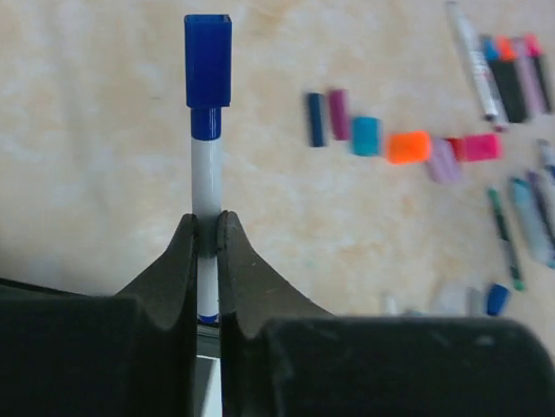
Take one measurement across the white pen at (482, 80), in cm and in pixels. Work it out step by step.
True span ≈ 14.6 cm
Opposite edges: (453, 1), (500, 130)
Span in pixels = √((500 − 453)² + (130 − 1)²) = 137 px
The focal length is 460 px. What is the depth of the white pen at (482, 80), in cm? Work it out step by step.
Distance from the camera = focal length × true span ÷ span in pixels = 460 × 14.6 ÷ 137 = 49.0 cm
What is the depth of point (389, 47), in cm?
41.7
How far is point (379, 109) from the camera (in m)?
0.400
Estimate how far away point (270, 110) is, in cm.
34.0
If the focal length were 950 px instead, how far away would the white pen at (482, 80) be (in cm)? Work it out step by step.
Distance from the camera = focal length × true span ÷ span in pixels = 950 × 14.6 ÷ 137 = 101.2 cm
